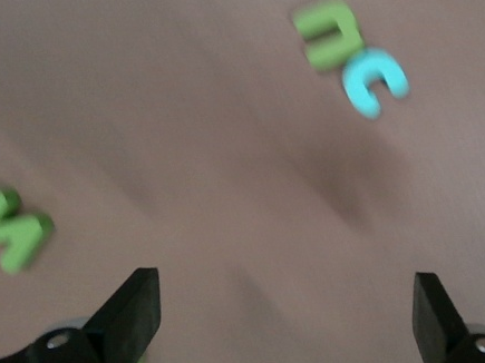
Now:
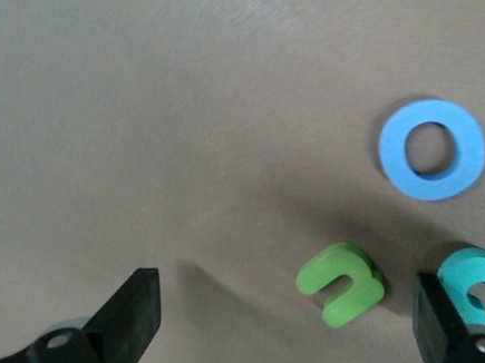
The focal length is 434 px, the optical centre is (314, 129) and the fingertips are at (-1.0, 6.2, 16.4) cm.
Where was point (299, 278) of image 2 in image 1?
[298, 17]
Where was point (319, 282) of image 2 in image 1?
[313, 24]
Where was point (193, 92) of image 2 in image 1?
out of view
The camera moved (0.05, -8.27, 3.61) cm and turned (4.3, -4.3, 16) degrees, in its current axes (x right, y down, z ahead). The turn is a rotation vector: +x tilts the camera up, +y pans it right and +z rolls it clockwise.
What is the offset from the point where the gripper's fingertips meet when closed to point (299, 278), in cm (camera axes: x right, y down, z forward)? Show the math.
Same point in image 1: (298, 17)
Lens distortion: small
Without the rotation = (298, 17) rotated by (-4.3, 4.3, -16) degrees = (305, 55)
Disparity in y = 55 - 278 = -223 px
Pixels from centre = 55 - 129 = -74 px
Depth = (focal length · move down - pixels from centre · move ahead) / disparity = (434 · (-8.27) - (-74) · 3.61) / (-223) = (-3589.18 - (-267.14)) / (-223) = -3322.04 / (-223) = 14.9 cm
Right of the camera = (x - centre x) · depth / focal length = (299 - 314) · 14.9 / 434 = -0.5 cm
Down from the camera = (y - centre y) · depth / focal length = (278 - 129) · 14.9 / 434 = 5.1 cm
From the fingertips = (right, down, depth) - fingertips = (-0.5, 5.1, 14.9) - (-1.0, 6.2, 16.4) = (0.5, -1.1, -1.5) cm
Between the fingers? maybe
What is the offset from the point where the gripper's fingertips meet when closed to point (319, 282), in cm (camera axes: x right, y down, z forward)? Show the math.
Same point in image 1: (313, 24)
Lens distortion: small
Without the rotation = (313, 24) rotated by (-4.3, 4.3, -16) degrees = (321, 57)
Disparity in y = 57 - 282 = -225 px
Pixels from centre = 57 - 129 = -72 px
Depth = (focal length · move down - pixels from centre · move ahead) / disparity = (434 · (-8.27) - (-72) · 3.61) / (-225) = (-3589.18 - (-259.92)) / (-225) = -3329.26 / (-225) = 14.8 cm
Right of the camera = (x - centre x) · depth / focal length = (319 - 314) · 14.8 / 434 = 0.2 cm
Down from the camera = (y - centre y) · depth / focal length = (282 - 129) · 14.8 / 434 = 5.2 cm
From the fingertips = (right, down, depth) - fingertips = (0.2, 5.2, 14.8) - (-1.0, 6.2, 16.4) = (1.2, -1.0, -1.6) cm
Between the fingers? maybe
